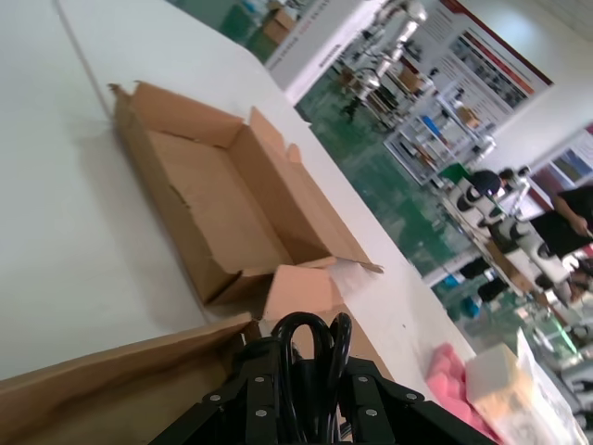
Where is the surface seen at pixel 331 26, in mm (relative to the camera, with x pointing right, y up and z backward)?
(195, 1158, -2111)

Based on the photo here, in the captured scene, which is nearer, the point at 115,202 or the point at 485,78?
the point at 115,202

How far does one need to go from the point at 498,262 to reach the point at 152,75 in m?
1.675

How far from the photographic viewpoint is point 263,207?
0.491 meters

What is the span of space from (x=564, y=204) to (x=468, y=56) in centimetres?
499.7

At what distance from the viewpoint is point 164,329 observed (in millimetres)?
279

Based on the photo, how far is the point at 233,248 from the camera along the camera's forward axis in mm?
395

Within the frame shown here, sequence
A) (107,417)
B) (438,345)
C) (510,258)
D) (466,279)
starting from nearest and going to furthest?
(107,417) → (438,345) → (510,258) → (466,279)

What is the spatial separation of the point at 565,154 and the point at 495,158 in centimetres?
103.9

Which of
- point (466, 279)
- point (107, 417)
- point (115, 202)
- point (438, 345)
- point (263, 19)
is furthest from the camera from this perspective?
point (263, 19)

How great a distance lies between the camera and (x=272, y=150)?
580 millimetres

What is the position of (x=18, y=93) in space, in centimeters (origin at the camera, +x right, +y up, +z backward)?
(-26.1, 12.2, -33.5)

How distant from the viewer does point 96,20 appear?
529 millimetres

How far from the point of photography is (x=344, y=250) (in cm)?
54.4

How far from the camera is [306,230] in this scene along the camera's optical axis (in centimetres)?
46.1

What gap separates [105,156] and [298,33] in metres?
2.170

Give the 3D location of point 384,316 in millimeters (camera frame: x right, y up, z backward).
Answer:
(130, -139, -548)

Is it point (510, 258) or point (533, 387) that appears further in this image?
point (510, 258)

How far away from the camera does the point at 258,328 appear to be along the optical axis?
28.1 centimetres

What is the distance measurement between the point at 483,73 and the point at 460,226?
581.8 centimetres

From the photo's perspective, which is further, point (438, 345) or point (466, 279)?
point (466, 279)

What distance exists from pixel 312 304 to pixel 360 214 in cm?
42.5

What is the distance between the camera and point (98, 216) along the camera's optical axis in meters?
0.306
